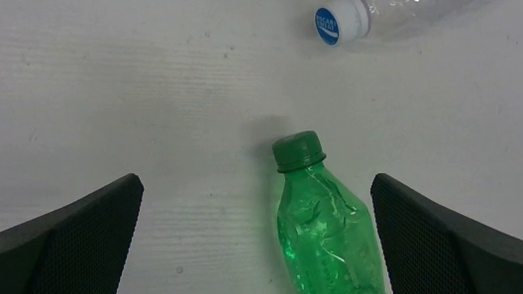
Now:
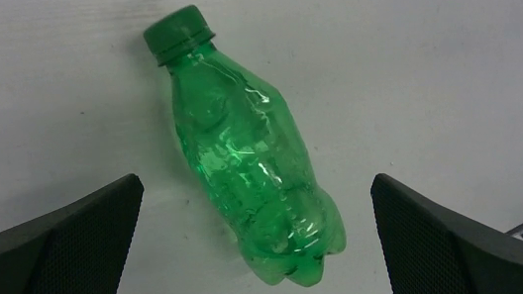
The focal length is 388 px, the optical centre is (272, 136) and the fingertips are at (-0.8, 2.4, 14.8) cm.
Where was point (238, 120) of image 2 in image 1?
[326, 220]
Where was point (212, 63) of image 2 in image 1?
[317, 176]
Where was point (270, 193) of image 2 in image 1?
[341, 287]
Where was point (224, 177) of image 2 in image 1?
[306, 266]
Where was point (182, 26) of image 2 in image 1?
[304, 146]
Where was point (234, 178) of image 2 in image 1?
[314, 268]
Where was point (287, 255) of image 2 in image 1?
out of view
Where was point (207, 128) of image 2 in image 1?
[301, 222]
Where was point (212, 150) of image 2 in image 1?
[301, 241]
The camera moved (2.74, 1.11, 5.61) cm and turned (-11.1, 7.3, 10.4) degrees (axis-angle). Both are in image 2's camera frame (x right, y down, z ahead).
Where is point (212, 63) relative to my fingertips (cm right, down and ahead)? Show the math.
Same point in image 1: (317, 176)
Lens distortion: small
Corrected for the turn = (317, 176) rotated by (11.1, -7.3, -10.4) degrees = (267, 97)
Parallax in x = 267 - 212 = 55 px
Pixels from centre = 267 - 272 = -5 px
Depth = (focal length · move right - pixels from centre · move ahead) / parallax = (388 · 2.74 - (-5) · 5.61) / 55 = (1063.12 - (-28.05)) / 55 = 1091.17 / 55 = 19.8 cm
Right of the camera = (x - centre x) · depth / focal length = (212 - 272) · 19.8 / 388 = -3.1 cm
Down from the camera = (y - centre y) · depth / focal length = (63 - 136) · 19.8 / 388 = -3.7 cm
Offset = (right, down, depth) - fingertips = (-3.1, -3.7, 19.8) - (-0.8, 2.4, 14.8) = (-2.3, -6.1, 5.0) cm
Would closing now pinch that exact spot? no
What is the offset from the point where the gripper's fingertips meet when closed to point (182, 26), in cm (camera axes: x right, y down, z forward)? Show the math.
Same point in image 1: (304, 146)
Lens distortion: small
Corrected for the turn = (304, 146) rotated by (11.1, -7.3, -10.4) degrees = (249, 69)
Parallax in x = 249 - 182 = 67 px
Pixels from centre = 249 - 272 = -23 px
Depth = (focal length · move right - pixels from centre · move ahead) / parallax = (388 · 2.74 - (-23) · 5.61) / 67 = (1063.12 - (-129.03)) / 67 = 1192.15 / 67 = 17.8 cm
Right of the camera = (x - centre x) · depth / focal length = (182 - 272) · 17.8 / 388 = -4.1 cm
Down from the camera = (y - centre y) · depth / focal length = (26 - 136) · 17.8 / 388 = -5.0 cm
Offset = (right, down, depth) - fingertips = (-4.1, -5.0, 17.8) - (-0.8, 2.4, 14.8) = (-3.3, -7.4, 3.0) cm
Would closing now pinch that exact spot? no
